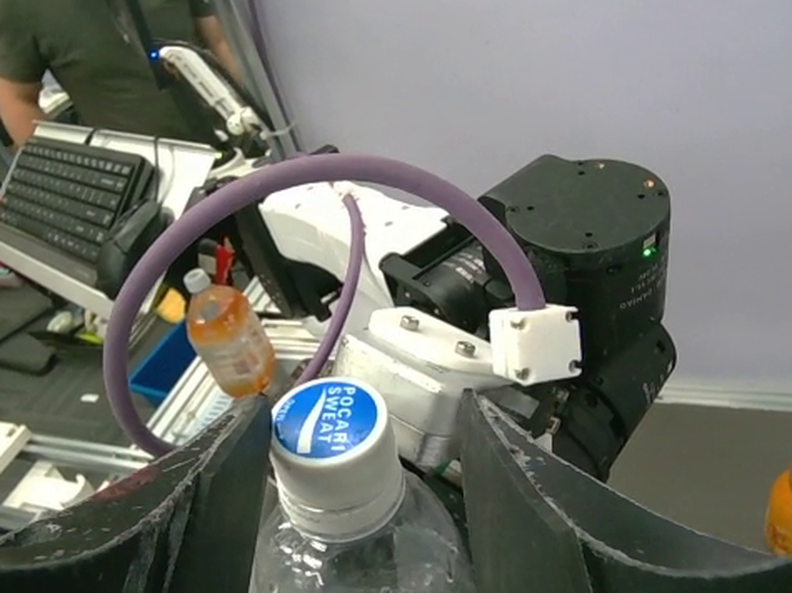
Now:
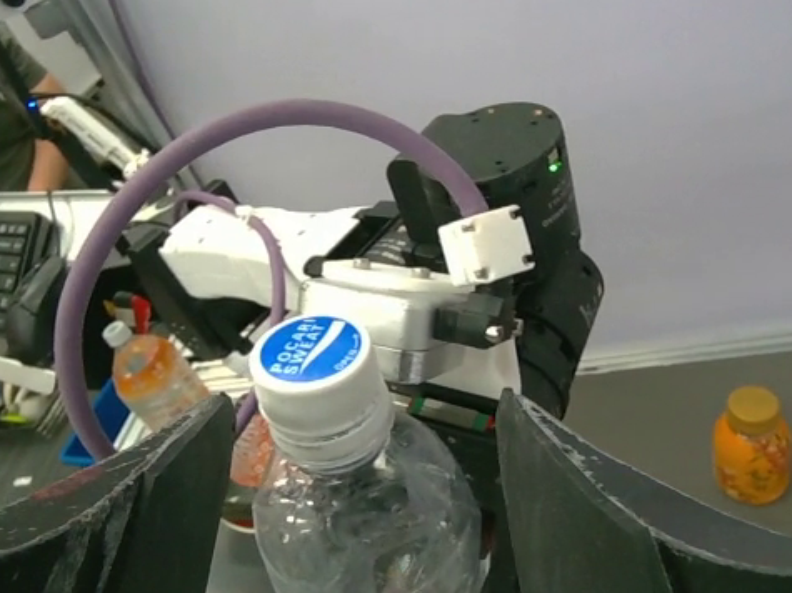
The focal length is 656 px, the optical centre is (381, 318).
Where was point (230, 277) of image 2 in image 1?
[316, 247]
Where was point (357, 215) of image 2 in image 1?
[446, 219]
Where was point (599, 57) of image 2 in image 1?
[723, 81]
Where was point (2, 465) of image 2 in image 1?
[74, 379]
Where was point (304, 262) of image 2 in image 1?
[382, 256]
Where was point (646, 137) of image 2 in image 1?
[758, 171]
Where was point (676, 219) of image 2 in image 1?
[775, 260]
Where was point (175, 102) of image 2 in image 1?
[287, 67]
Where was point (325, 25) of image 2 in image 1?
[446, 11]
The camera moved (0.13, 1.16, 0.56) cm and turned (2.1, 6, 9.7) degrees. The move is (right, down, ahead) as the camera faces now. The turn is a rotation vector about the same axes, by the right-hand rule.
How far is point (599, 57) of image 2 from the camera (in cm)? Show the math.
In image 1: (723, 81)
Lens distortion: small
With the camera's turn undone = (723, 81) rotated by (-2.1, -6, -9.7) degrees = (597, 72)
Disparity in y = 72 − 57 = 15 px
Pixels from centre = 72 − 318 = -246 px
Depth = (focal length × move down − pixels from centre × move ahead) / disparity = (656 × 1.16 − (-246) × 0.56) / 15 = (760.96 − (-137.76)) / 15 = 898.72 / 15 = 59.9 cm
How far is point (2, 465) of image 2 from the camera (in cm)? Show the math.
In image 1: (74, 379)
Lens distortion: small
With the camera's turn undone = (74, 379) rotated by (-2.1, -6, -9.7) degrees = (2, 468)
Disparity in y = 468 − 465 = 3 px, too small to triangulate
Depth ≈ 234.7 cm
